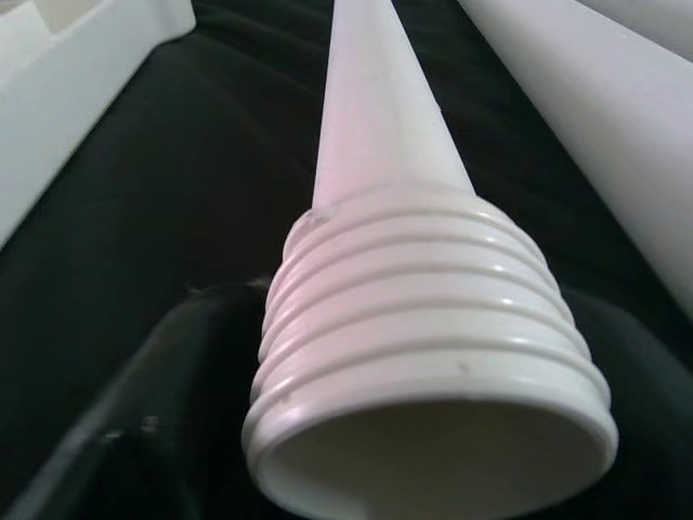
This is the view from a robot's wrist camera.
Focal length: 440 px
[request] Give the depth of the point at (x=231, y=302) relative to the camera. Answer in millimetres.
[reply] 69
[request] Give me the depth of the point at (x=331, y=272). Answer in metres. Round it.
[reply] 0.06
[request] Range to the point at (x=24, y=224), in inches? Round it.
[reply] 7
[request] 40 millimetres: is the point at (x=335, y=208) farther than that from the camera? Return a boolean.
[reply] true
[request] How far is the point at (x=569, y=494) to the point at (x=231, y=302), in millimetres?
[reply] 54
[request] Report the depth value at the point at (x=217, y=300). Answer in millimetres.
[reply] 70
